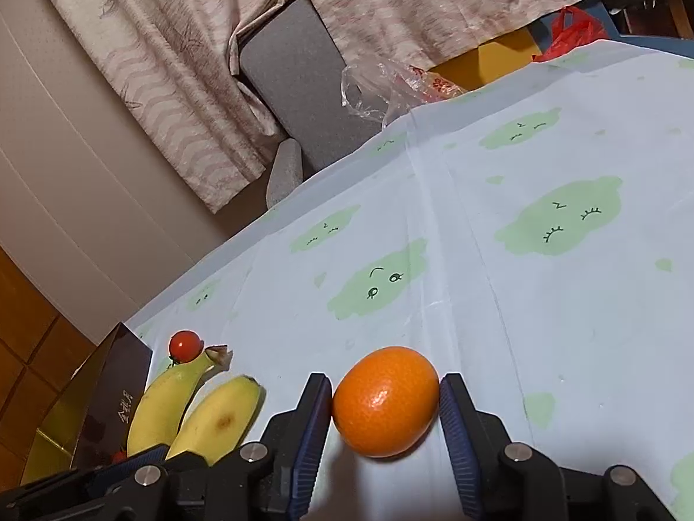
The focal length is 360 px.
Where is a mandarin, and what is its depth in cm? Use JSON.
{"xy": [386, 400], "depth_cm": 11.1}
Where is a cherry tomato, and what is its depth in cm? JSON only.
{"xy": [184, 344], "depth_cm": 27.0}
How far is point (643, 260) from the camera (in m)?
0.120
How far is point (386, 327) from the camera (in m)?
0.177
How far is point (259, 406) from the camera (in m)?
0.185
